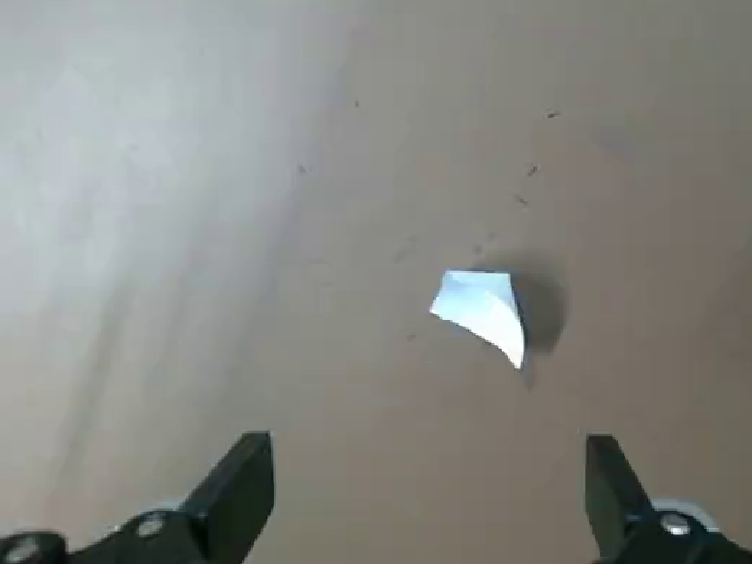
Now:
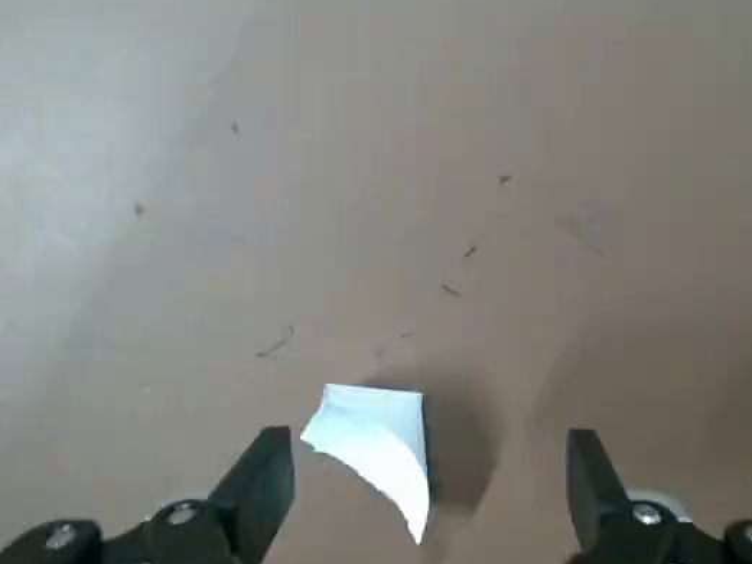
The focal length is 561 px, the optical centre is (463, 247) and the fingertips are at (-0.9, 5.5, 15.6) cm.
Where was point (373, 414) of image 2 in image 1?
[480, 287]
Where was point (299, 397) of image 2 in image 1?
[426, 283]
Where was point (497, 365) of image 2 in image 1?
[561, 249]
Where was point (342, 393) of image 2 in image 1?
[457, 276]
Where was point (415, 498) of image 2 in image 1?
[513, 344]
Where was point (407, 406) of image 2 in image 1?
[502, 281]
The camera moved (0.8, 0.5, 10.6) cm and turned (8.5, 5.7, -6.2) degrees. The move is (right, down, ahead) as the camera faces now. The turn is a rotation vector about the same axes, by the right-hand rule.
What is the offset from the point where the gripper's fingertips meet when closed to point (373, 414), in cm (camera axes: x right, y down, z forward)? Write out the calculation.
Match in image 1: (480, 287)
Lens distortion: small
With the camera's turn undone = (480, 287) rotated by (-8.5, -5.7, 6.2) degrees = (415, 371)
Parallax in y = 371 - 414 = -43 px
Pixels from centre = 371 - 247 = 124 px
Depth = (focal length * move down - pixels from centre * move ahead) / parallax = (561 * 0.5 - 124 * 10.6) / (-43) = (280.5 - 1314.4) / (-43) = -1033.9 / (-43) = 24.0 cm
Right of the camera = (x - centre x) * depth / focal length = (373 - 463) * 24.0 / 561 = -3.9 cm
Down from the camera = (y - centre y) * depth / focal length = (414 - 247) * 24.0 / 561 = 7.1 cm
From the fingertips = (right, down, depth) - fingertips = (-3.9, 7.1, 24.0) - (-0.9, 5.5, 15.6) = (-3.0, 1.6, 8.4) cm
Between the fingers? no
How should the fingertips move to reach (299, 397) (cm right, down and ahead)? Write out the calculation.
Match in image 1: (426, 283)
Lens distortion: small
With the camera's turn undone = (426, 283) rotated by (-8.5, -5.7, 6.2) degrees = (360, 361)
Parallax in x = 360 - 299 = 61 px
Pixels from centre = 360 - 463 = -103 px
Depth = (focal length * move right - pixels from centre * move ahead) / parallax = (561 * 0.8 - (-103) * 10.6) / 61 = (448.8 - (-1091.8)) / 61 = 1540.6 / 61 = 25.3 cm
Right of the camera = (x - centre x) * depth / focal length = (299 - 463) * 25.3 / 561 = -7.4 cm
Down from the camera = (y - centre y) * depth / focal length = (397 - 247) * 25.3 / 561 = 6.8 cm
From the fingertips = (right, down, depth) - fingertips = (-7.4, 6.8, 25.3) - (-0.9, 5.5, 15.6) = (-6.5, 1.3, 9.7) cm
Between the fingers? no
